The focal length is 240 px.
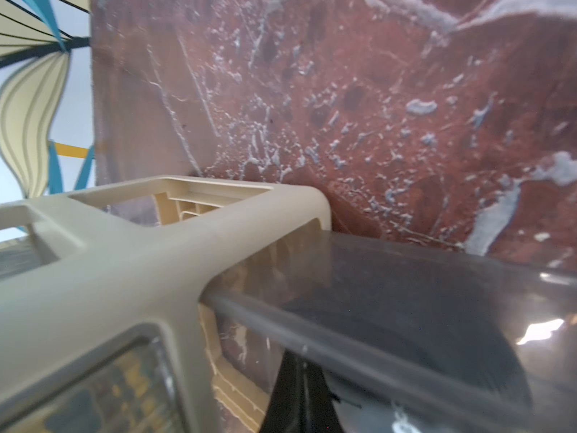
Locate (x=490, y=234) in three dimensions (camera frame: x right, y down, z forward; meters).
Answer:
(0.074, 0.006, 0.087)

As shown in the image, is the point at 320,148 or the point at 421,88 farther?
the point at 320,148

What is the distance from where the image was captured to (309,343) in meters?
0.061

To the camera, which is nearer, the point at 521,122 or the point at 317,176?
the point at 521,122

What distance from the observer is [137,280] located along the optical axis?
2.51 inches

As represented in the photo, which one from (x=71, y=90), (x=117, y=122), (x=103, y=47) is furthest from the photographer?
(x=71, y=90)

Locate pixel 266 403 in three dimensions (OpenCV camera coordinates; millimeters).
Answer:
(-14, 115, 163)

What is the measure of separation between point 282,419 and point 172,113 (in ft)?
0.666

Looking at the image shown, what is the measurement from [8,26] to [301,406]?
1.274 ft

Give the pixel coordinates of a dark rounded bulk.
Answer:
(425, 329)

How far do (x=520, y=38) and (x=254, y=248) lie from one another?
0.104m

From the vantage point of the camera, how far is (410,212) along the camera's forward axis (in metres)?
0.102

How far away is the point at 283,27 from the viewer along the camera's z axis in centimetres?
11.5

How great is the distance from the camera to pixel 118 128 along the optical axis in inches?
10.60

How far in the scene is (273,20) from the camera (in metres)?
0.117

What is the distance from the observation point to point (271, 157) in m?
0.143

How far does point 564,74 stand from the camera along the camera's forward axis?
0.065 metres

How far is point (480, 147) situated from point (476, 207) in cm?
2.0
